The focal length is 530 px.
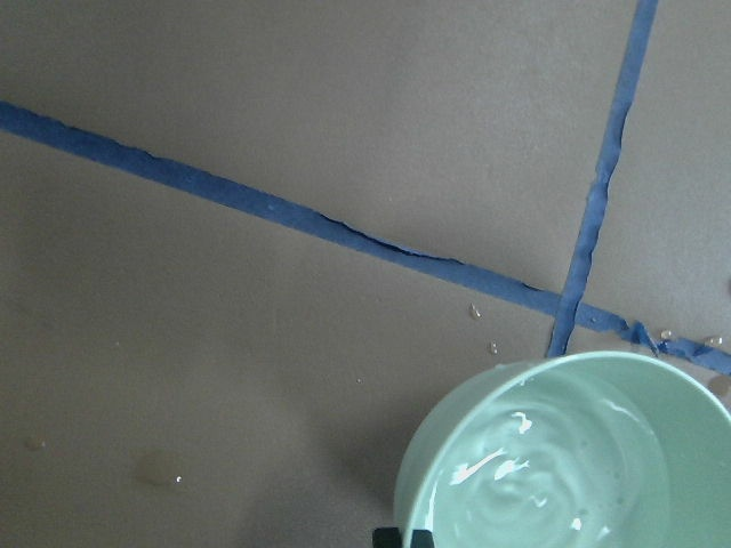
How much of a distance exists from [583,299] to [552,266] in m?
0.021

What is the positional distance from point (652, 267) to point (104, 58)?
0.804ft

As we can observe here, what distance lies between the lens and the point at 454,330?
0.730ft

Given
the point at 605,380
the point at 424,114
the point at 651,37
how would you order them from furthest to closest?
the point at 651,37, the point at 424,114, the point at 605,380

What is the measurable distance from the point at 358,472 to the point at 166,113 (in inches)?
6.21

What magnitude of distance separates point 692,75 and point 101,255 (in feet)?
0.888

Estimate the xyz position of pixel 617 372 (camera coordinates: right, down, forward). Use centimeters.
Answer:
(9.0, 3.4, 19.0)

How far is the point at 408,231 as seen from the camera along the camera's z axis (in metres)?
0.218

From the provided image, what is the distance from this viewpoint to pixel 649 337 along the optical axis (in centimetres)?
23.9

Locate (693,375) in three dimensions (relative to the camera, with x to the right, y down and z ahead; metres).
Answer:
(0.153, 0.046, 0.248)

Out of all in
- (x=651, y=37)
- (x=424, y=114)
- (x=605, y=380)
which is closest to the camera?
(x=605, y=380)

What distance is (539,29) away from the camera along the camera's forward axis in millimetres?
232

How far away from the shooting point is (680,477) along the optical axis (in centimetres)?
19.8

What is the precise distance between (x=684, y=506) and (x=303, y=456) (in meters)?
0.145

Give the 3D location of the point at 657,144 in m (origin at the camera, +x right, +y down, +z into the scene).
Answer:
(0.134, -0.061, 0.244)

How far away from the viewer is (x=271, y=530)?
8.12 inches

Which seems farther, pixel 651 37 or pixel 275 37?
pixel 651 37

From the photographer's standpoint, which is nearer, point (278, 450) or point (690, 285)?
point (278, 450)

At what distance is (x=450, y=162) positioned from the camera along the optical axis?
22.3 cm

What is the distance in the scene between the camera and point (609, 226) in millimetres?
239

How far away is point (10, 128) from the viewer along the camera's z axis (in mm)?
188
